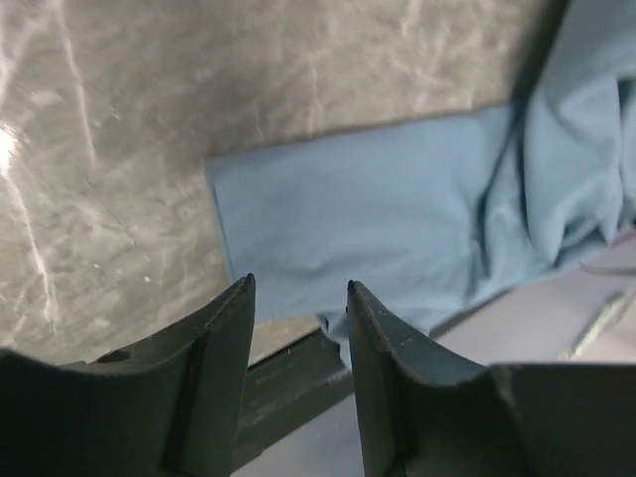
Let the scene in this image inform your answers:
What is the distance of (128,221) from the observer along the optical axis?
0.606 feet

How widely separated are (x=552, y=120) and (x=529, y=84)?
0.136ft

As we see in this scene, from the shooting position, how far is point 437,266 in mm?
309

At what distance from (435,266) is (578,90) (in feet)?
0.488

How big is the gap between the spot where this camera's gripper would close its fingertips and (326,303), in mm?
133

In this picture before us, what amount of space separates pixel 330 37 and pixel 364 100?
1.59 inches

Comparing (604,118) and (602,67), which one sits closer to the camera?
(602,67)

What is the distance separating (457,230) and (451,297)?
0.055 meters

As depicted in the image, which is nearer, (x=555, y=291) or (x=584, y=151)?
(x=584, y=151)

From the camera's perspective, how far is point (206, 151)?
18.5cm

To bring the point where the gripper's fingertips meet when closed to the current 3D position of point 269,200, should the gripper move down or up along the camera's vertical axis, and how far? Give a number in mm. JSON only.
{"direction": "up", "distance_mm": 41}

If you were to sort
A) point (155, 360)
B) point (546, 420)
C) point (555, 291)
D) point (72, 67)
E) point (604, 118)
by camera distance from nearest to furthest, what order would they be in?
point (546, 420) < point (155, 360) < point (72, 67) < point (604, 118) < point (555, 291)

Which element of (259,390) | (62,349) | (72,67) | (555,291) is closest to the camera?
(72,67)

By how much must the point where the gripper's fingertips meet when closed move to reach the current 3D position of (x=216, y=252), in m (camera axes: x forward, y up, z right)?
(0.071, 0.011, -0.051)

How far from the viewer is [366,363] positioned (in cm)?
9.0

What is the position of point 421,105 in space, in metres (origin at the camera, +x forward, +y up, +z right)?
(0.235, 0.082, 0.064)

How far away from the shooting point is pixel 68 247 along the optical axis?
177 millimetres

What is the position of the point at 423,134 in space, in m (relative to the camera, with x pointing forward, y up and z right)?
(0.249, 0.068, 0.069)

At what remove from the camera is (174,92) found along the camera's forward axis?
16.3cm

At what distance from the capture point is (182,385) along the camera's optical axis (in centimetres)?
6.9

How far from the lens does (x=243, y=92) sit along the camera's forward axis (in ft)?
0.584

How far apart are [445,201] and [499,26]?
0.397 feet

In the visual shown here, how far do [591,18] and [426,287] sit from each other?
199 millimetres

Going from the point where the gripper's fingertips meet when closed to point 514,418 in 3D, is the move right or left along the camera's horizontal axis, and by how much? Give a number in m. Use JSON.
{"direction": "right", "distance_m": 0.022}

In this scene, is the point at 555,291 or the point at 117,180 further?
the point at 555,291

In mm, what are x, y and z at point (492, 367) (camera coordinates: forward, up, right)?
(34, -11, 16)

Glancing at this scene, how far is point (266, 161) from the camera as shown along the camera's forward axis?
0.668 ft
